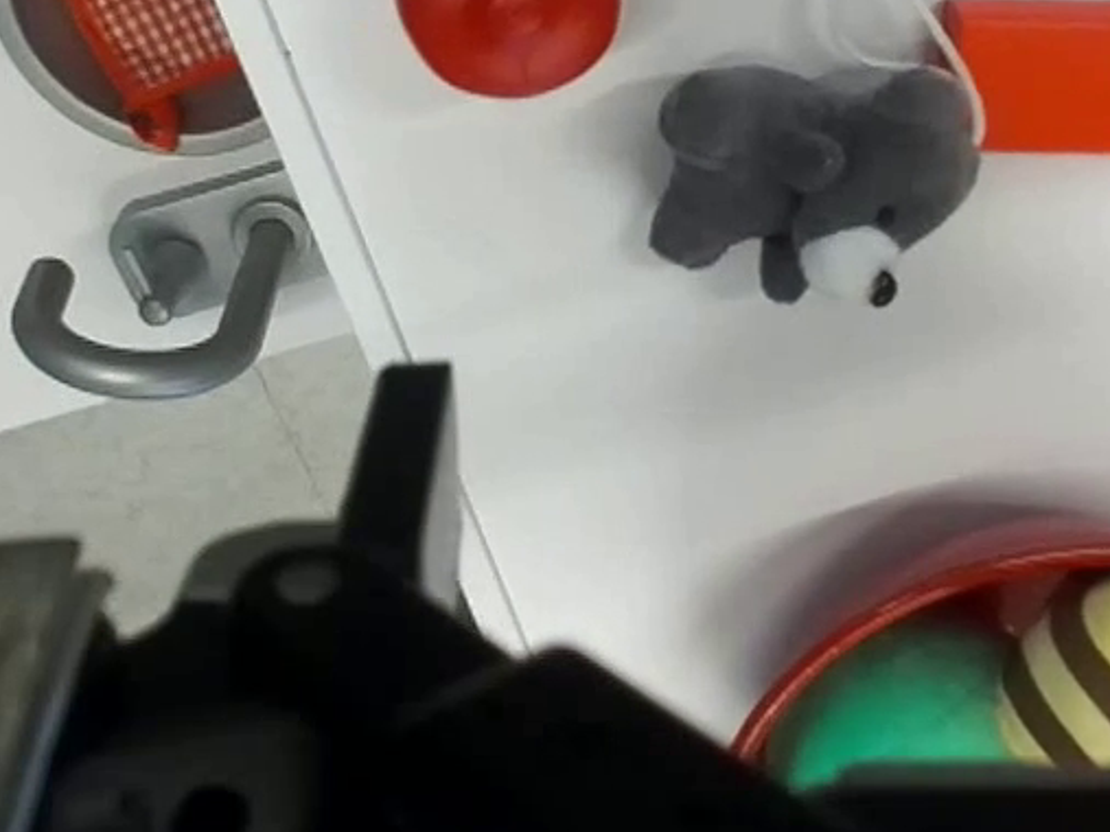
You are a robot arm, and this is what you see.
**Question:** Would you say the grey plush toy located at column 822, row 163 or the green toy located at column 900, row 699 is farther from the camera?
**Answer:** The green toy.

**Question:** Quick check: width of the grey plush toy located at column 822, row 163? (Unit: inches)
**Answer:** 1.6 in.

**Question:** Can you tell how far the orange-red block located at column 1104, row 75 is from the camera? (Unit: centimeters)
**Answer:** 32.0 cm.

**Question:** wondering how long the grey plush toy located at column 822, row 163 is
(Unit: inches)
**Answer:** 2.3 in.

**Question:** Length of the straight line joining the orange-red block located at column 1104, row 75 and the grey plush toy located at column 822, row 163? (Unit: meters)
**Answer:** 0.066 m.

